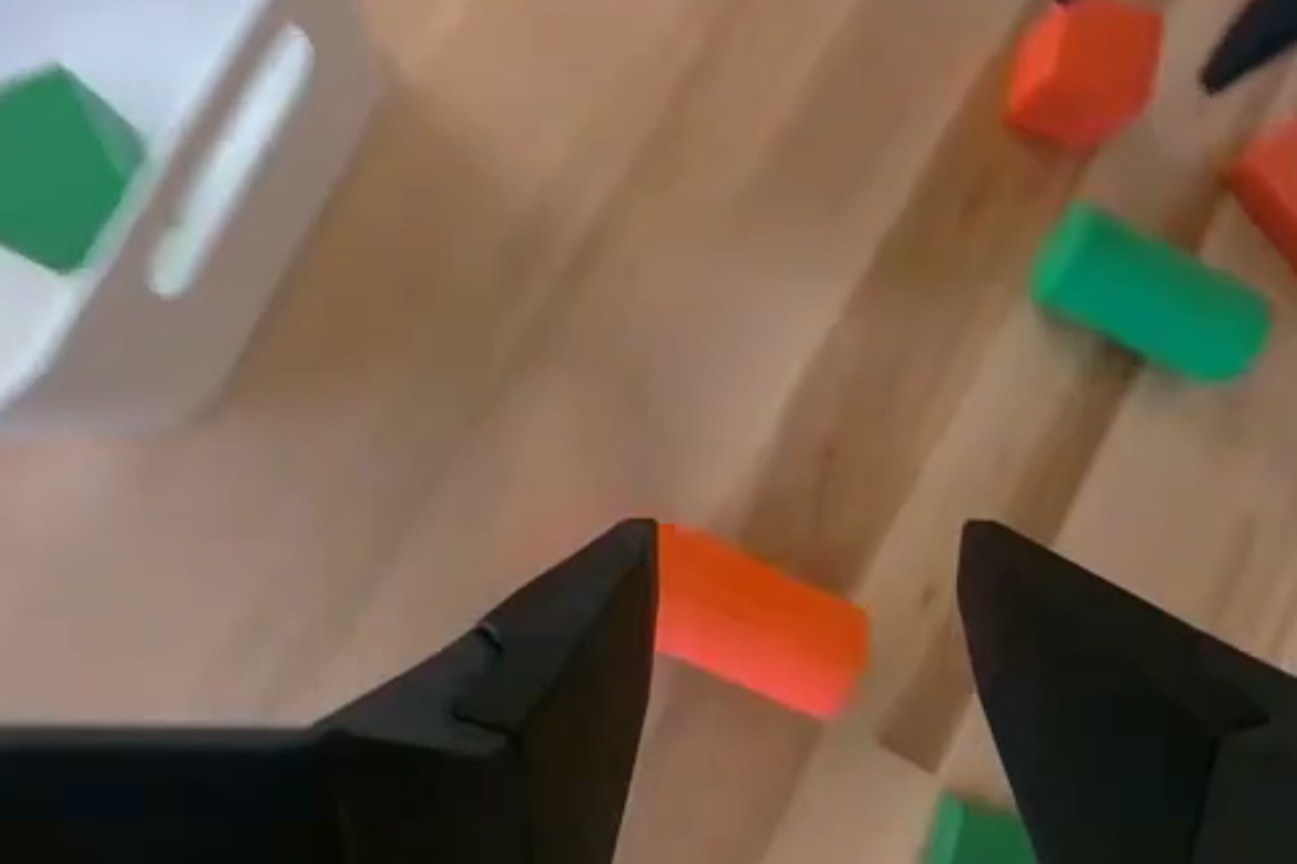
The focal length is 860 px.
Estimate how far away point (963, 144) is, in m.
0.261
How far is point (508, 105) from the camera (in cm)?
23.9
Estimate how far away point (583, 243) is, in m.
0.237
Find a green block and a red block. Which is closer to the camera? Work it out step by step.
Green block: pixel (35, 166), depth ≈ 18.5 cm
Red block: pixel (753, 626), depth ≈ 20.7 cm
Depths: 18.5 < 20.7
Closer to the camera: green block
